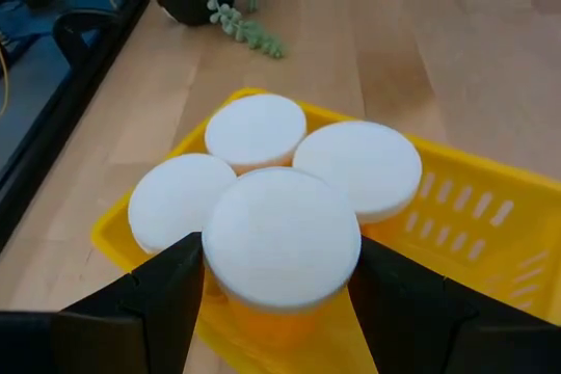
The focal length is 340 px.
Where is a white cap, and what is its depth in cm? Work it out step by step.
Pixel: (357, 154)
Edges: (322, 129), (409, 202)
Apparent size = sqrt((409 - 322)^2 + (202 - 129)^2) = 114 px
Physical size: about 4.4 cm
Depth = focal length * physical size / apparent size = 340 * 4.4 / 114 = 13.1 cm
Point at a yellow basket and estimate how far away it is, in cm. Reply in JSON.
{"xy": [477, 229], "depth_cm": 14.0}
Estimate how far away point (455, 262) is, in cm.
15.6
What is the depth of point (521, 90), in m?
0.221
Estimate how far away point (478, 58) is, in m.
0.248
